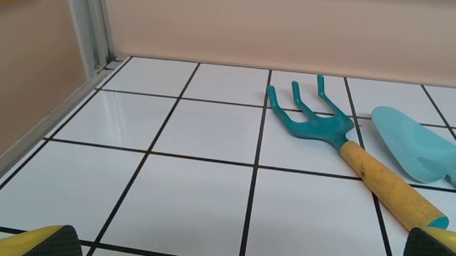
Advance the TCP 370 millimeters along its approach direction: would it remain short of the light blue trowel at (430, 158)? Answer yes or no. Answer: no
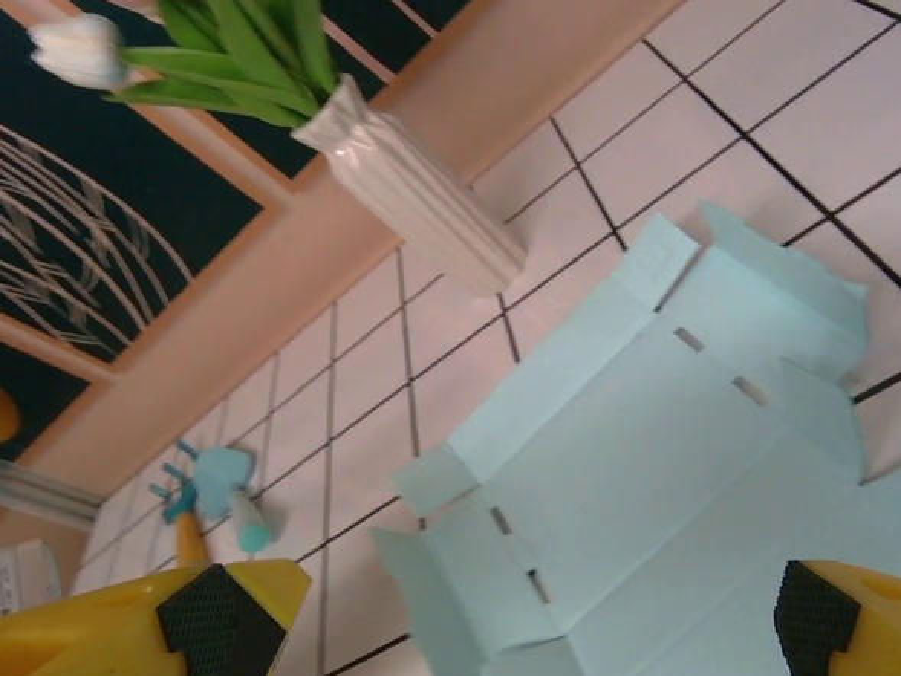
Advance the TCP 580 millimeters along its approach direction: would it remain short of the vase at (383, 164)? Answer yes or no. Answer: no
